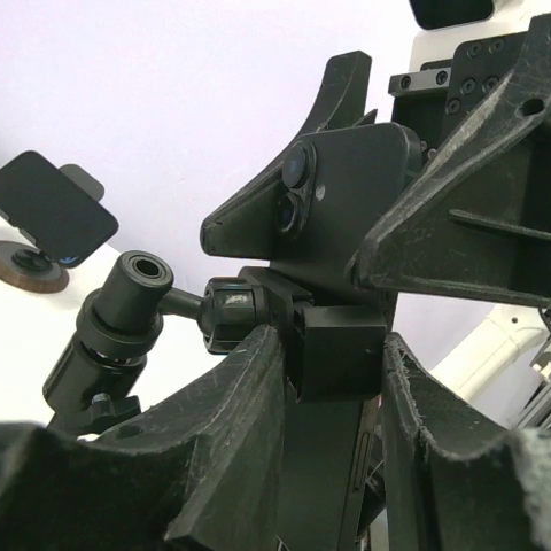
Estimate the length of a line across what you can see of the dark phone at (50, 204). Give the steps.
True span ≈ 7.6 cm
Endpoints: (24, 235), (72, 181)
Span in the image = √((72 − 24)² + (235 − 181)²) = 72 px
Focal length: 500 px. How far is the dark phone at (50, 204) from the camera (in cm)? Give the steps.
Distance = focal length × true span / span in the image = 500 × 7.6 / 72 = 52.8 cm
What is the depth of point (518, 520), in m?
0.030
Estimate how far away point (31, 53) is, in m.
0.737
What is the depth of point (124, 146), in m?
0.760
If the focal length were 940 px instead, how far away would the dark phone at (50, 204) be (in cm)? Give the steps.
Distance = focal length × true span / span in the image = 940 × 7.6 / 72 = 99.2 cm
